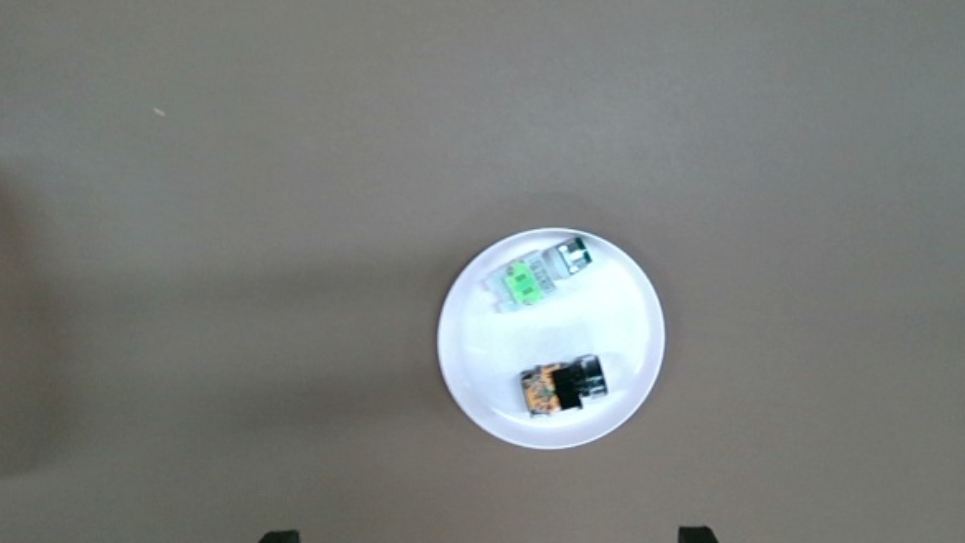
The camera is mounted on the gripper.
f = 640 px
how far to the plate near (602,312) from the fingertips 38.0cm.
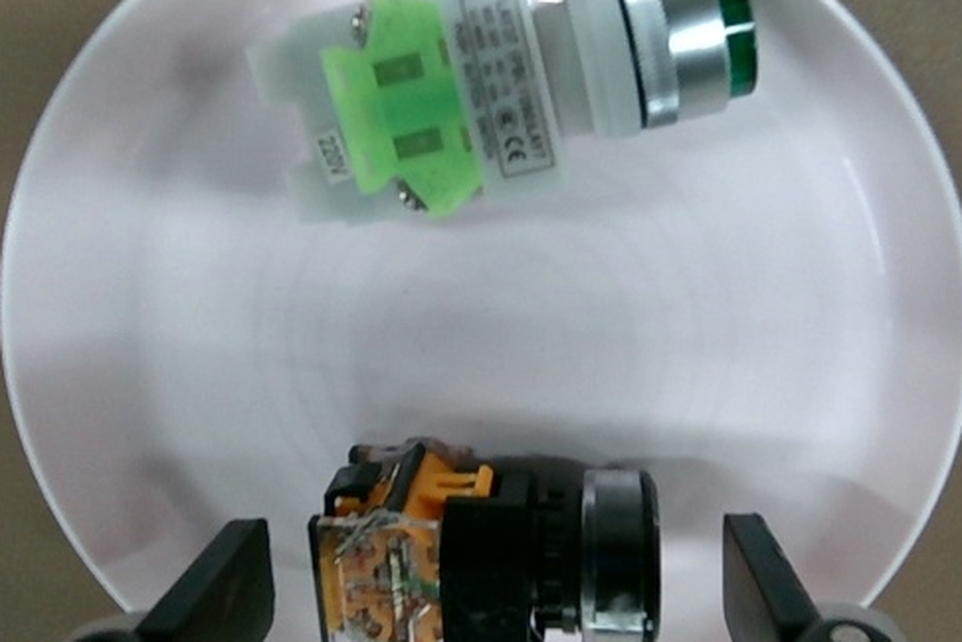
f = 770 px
how far to the plate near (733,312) from the fingertips 6.8cm.
